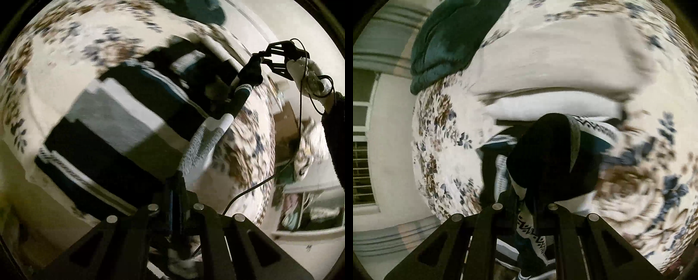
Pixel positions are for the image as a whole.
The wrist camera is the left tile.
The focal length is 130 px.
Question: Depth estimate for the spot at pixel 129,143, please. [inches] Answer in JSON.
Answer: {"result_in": 8.7}

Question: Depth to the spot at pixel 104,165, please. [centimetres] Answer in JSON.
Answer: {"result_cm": 19.2}

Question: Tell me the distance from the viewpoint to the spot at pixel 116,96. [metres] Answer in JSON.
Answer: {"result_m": 0.219}

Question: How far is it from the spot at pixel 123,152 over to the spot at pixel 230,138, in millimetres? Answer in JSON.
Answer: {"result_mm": 303}

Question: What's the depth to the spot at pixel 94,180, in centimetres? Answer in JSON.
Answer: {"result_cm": 17.9}

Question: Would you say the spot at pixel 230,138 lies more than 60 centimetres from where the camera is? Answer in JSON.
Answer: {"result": false}

